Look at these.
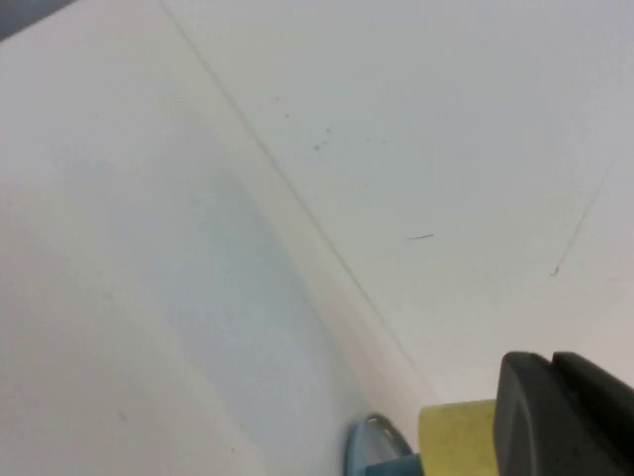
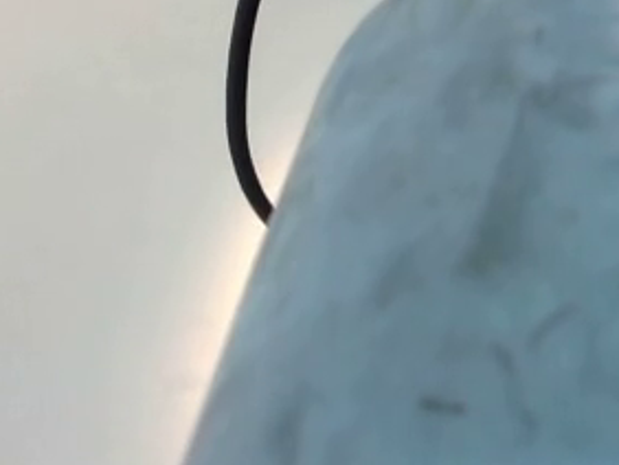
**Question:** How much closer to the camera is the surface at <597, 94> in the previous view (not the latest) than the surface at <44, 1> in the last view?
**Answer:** 11.9 in

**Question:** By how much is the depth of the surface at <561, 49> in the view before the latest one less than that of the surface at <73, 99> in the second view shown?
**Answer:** 9.2 in

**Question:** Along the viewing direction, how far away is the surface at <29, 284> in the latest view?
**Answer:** 21.0 in

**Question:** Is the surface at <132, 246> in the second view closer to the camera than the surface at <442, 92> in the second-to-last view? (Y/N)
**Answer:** N

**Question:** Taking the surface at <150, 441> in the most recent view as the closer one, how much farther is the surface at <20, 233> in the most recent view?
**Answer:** 2.9 in

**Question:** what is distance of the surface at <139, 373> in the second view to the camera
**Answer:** 20.2 in

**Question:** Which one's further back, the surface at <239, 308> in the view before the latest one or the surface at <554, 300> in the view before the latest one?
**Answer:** the surface at <554, 300> in the view before the latest one

